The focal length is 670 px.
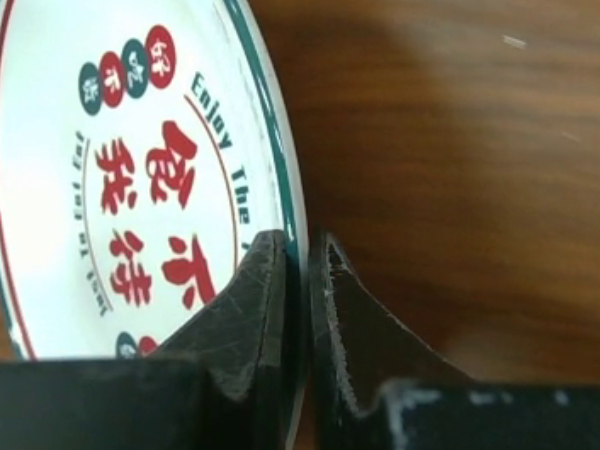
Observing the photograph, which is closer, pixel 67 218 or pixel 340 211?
pixel 340 211

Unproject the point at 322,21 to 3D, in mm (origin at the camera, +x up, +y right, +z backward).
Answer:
(64, 7, -206)

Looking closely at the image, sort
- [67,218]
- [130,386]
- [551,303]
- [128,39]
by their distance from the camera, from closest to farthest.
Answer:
[130,386], [551,303], [128,39], [67,218]

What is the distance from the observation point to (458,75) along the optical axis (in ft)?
0.61

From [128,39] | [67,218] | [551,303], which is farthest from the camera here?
[67,218]

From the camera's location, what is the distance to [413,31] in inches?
7.58

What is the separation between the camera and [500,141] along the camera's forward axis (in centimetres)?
18.3

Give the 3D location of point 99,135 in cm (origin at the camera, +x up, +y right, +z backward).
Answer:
(3.1, -6.9, -22.8)

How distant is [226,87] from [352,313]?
8.4 cm

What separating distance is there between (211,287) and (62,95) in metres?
0.10

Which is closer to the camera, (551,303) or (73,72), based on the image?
(551,303)

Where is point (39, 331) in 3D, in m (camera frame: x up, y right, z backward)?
(-0.040, -0.098, -0.256)

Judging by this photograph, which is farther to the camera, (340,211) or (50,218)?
(50,218)

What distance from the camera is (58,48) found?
0.755ft

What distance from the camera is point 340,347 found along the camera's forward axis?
87 mm

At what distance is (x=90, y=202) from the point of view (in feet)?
0.79

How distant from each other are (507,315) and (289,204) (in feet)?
0.28

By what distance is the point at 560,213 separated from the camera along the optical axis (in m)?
0.18

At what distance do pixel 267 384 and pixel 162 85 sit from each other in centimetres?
13.8

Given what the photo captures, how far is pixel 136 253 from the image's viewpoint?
22.1 centimetres

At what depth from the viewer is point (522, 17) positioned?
17.8 cm

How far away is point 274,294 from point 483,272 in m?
0.10

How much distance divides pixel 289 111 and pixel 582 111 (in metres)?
0.09
